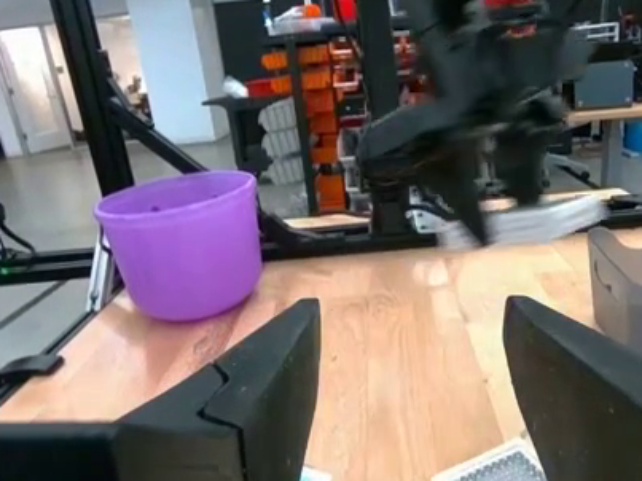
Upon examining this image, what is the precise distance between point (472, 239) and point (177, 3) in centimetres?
532.8

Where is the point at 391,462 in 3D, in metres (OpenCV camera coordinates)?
(0.048, 0.149, 0.345)

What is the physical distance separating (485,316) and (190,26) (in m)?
5.186

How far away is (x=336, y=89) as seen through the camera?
254.7cm

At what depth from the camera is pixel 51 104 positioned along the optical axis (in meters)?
5.398

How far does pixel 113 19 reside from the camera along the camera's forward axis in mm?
5063

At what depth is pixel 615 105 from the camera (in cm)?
213.4

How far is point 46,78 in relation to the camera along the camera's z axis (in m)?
5.307

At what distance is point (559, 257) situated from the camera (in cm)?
60.5

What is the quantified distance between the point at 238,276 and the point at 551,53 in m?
0.393

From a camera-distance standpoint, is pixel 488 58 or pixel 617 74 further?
pixel 617 74

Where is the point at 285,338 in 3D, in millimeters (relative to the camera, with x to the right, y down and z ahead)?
(-5, 16, 84)

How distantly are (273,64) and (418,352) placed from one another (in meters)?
2.495

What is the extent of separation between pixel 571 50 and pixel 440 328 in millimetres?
283

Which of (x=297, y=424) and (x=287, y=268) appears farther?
(x=287, y=268)

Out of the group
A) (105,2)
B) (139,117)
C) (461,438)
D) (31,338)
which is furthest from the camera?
(105,2)

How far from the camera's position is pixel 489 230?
1.103ft

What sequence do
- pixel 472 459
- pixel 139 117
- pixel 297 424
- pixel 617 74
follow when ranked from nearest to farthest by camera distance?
pixel 297 424 → pixel 472 459 → pixel 139 117 → pixel 617 74

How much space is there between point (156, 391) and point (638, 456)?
455mm

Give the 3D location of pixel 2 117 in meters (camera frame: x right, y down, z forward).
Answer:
(-3.169, -1.238, 5.345)

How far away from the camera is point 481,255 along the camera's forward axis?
0.644 meters

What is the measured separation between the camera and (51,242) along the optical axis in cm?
343.0
